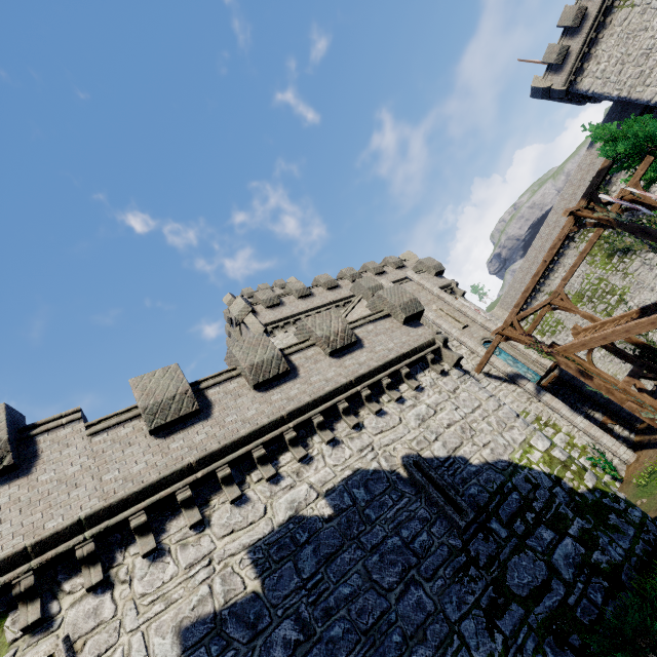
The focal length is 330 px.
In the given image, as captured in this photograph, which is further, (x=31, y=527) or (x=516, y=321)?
(x=516, y=321)

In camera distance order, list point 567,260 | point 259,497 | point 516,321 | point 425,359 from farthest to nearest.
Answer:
point 567,260 > point 516,321 > point 425,359 > point 259,497

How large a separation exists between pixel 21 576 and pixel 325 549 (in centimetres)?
604

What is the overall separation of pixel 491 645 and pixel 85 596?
8297 mm

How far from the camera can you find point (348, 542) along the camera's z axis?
25.9 ft

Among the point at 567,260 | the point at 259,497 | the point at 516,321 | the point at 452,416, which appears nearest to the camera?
the point at 259,497

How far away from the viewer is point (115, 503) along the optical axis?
739 cm

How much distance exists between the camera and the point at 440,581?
24.8ft

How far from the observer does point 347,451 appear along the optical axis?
9734 mm

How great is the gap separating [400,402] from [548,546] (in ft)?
17.3

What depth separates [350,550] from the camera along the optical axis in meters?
7.78

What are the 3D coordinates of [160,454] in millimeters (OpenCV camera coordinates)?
(-4295, 3218, 8406)

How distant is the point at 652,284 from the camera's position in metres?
32.8

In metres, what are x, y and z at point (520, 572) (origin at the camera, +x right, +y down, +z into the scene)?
(4.64, 5.88, 7.93)

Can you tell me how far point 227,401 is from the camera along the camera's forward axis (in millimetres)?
9883

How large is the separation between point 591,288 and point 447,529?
131ft

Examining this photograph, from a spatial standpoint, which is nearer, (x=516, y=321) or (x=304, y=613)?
(x=304, y=613)

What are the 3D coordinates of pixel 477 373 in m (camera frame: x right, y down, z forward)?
(8.66, 2.59, 19.05)

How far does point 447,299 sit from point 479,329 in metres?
3.20

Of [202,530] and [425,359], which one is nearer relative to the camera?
[202,530]

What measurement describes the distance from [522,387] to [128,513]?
18985 mm

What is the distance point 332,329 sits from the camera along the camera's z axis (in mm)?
12359

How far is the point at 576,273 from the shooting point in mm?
37531
